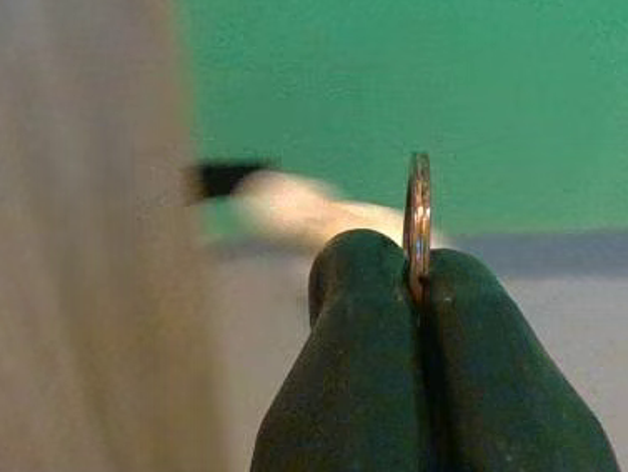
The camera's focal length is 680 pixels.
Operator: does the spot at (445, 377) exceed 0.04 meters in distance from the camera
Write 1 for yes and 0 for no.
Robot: 1
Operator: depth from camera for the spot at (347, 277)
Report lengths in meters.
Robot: Roughly 0.083 meters from the viewpoint.
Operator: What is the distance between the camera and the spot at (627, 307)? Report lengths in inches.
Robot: 13.1 inches or so.
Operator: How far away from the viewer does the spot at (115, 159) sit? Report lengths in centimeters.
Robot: Maybe 45.3 centimeters.
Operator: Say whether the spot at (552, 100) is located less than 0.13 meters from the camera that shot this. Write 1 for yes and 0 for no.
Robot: 0
